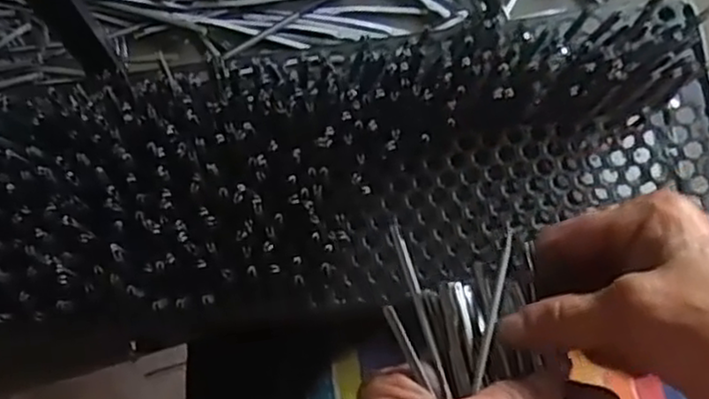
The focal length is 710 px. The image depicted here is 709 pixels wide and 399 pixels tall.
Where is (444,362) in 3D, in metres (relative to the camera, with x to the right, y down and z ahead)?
(0.038, 0.073, 0.320)

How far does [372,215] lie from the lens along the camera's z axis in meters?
0.370

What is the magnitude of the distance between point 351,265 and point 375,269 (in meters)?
0.012

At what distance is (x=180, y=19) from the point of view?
471 millimetres

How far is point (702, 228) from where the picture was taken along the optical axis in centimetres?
29.9

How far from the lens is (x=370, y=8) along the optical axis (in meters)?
0.487

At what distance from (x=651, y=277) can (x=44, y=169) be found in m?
0.269

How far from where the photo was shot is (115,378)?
91.5cm

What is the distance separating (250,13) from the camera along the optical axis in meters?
0.482

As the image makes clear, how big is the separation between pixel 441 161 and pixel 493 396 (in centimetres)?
12.9

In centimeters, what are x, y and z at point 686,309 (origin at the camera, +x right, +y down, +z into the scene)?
(11.6, 4.0, 27.6)

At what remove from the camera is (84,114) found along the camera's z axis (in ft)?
1.091

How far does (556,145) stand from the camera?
38.3 cm

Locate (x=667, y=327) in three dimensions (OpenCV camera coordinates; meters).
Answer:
(0.111, 0.047, 0.278)

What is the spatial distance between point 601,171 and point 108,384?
29.61 inches

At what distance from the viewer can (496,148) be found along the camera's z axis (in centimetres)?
38.1
